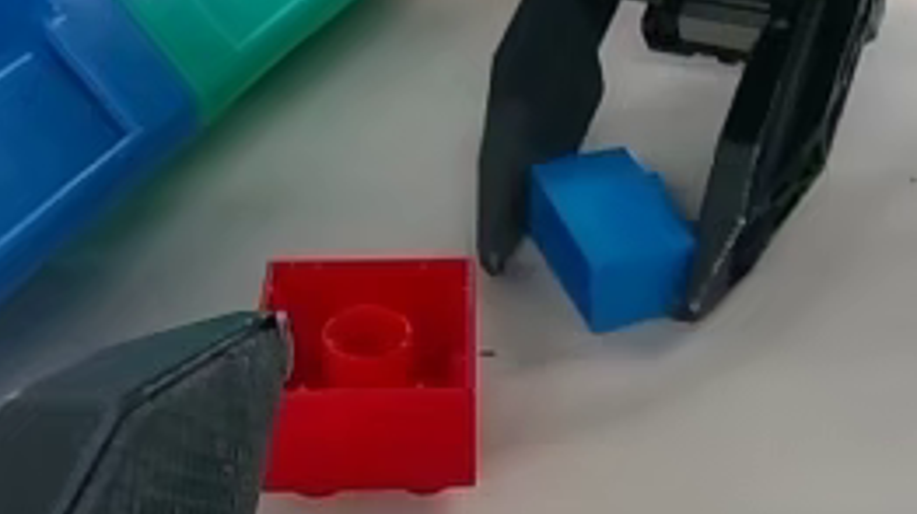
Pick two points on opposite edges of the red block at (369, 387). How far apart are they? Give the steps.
Physical size ≈ 3.3 cm
Endpoints: (369, 260), (369, 491)
Apparent size = 491 - 260 = 231 px
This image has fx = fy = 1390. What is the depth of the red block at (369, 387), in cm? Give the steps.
Distance from the camera = focal length · physical size / apparent size = 1390 · 3.3 / 231 = 19.9 cm
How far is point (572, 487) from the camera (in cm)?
20.6
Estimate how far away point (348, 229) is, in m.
0.250
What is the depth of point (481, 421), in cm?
21.5
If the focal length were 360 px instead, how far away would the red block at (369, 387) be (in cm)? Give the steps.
Distance from the camera = focal length · physical size / apparent size = 360 · 3.3 / 231 = 5.1 cm
